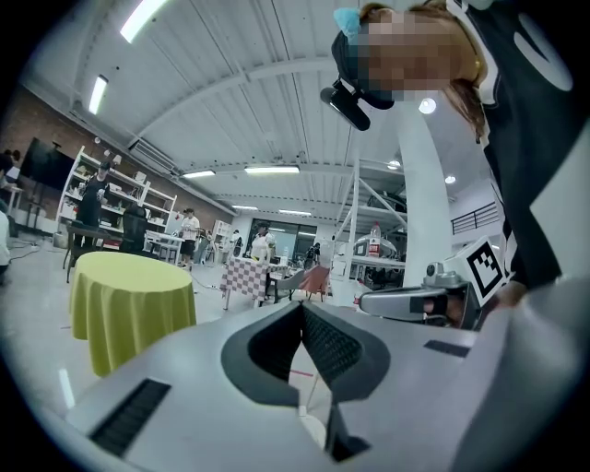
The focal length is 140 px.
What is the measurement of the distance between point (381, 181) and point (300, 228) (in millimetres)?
3955

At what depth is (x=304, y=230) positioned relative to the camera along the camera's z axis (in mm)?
5136

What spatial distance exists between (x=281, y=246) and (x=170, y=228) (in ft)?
12.76

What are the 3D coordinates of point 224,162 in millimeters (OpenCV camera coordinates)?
(-1916, -1825, 3214)

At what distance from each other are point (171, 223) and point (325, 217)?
522.3 cm

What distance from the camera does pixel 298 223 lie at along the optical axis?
204.50 inches

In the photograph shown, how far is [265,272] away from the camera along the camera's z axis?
5.387ft

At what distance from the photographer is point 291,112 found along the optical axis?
1707mm

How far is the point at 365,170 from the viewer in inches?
48.51

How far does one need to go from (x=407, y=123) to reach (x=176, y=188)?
19.552 ft

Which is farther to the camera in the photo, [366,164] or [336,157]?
[336,157]

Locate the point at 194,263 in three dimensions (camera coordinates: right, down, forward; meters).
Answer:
(-3.567, 1.117, 4.160)

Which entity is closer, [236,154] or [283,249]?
[236,154]

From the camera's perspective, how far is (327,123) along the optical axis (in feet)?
5.91

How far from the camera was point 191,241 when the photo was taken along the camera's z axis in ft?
10.77

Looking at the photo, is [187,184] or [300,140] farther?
[187,184]

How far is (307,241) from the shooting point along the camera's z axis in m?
5.07
